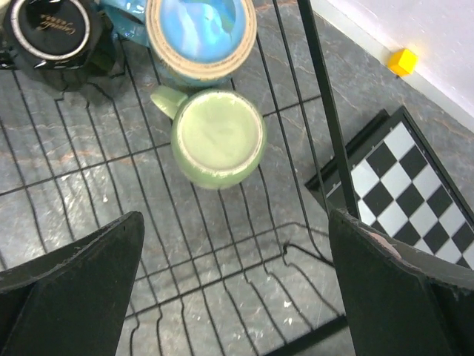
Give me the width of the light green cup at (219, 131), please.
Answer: 7.8 cm
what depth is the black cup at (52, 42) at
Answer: 21.4 cm
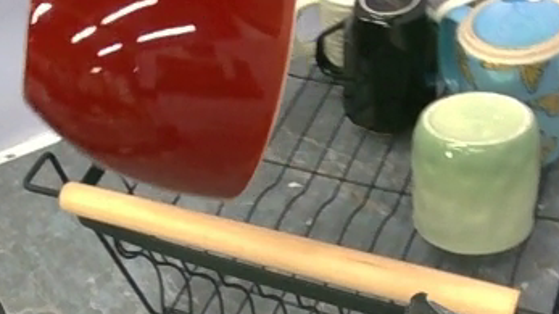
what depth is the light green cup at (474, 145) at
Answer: 45.4 cm
